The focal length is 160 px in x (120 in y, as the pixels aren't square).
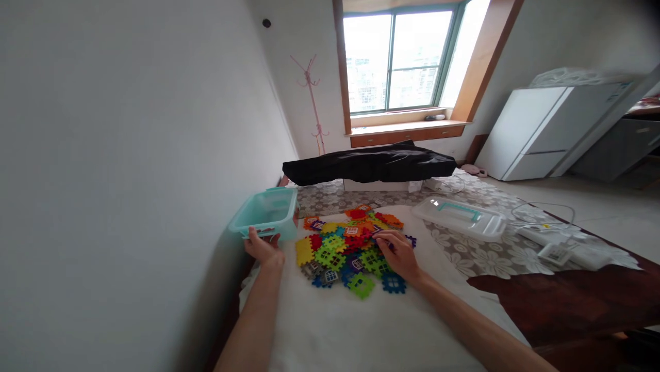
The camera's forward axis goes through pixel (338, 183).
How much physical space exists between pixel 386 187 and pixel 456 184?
0.33m

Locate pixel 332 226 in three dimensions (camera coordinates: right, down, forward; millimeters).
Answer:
(-19, 189, 541)

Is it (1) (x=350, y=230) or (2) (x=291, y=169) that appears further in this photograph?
(2) (x=291, y=169)

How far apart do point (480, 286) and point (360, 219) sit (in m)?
0.35

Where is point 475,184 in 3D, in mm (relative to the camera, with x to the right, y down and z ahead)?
(650, 6, 775)

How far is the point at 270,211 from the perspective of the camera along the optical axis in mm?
660

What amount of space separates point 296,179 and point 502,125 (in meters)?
2.51

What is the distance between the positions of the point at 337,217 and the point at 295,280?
0.27 metres

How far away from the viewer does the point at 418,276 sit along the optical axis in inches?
14.07

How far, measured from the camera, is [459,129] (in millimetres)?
2156

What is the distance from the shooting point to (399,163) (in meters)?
0.62

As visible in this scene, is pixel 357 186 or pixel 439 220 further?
pixel 357 186

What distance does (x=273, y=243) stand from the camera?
483 mm

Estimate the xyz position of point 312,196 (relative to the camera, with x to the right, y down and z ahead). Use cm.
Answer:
(-12.1, 8.5, 77.1)

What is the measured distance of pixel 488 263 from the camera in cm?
42.5

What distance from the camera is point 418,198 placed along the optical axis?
0.69 m

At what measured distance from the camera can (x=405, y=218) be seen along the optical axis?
22.83 inches

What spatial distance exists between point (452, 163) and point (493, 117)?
2.26 m

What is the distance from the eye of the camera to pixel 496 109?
1913mm

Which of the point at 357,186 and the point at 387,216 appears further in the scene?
the point at 357,186

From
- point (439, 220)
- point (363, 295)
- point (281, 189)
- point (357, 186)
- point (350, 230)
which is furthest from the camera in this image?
point (357, 186)

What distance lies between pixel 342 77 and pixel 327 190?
4.900 feet

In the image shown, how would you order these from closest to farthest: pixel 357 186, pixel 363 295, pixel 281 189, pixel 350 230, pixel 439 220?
pixel 363 295
pixel 350 230
pixel 439 220
pixel 281 189
pixel 357 186
